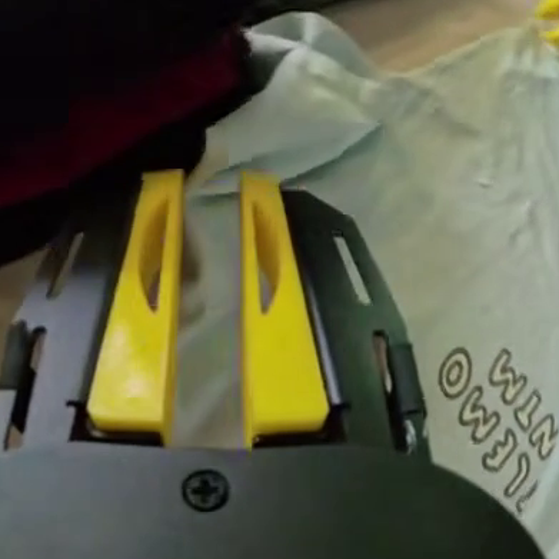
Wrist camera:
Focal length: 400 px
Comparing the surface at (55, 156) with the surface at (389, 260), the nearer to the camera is the surface at (55, 156).
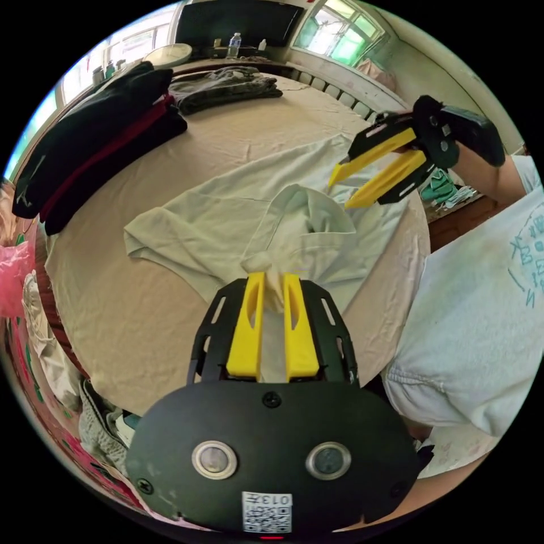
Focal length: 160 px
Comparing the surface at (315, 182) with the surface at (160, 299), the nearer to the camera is the surface at (160, 299).
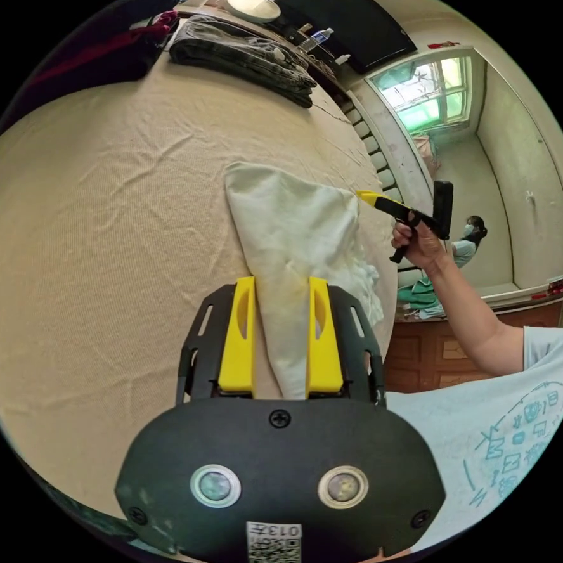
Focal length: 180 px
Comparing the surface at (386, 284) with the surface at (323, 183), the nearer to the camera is the surface at (323, 183).
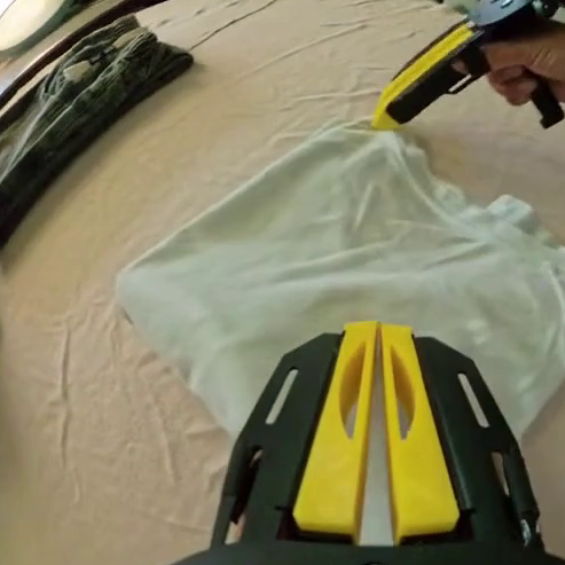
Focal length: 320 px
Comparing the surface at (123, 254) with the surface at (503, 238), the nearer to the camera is the surface at (503, 238).
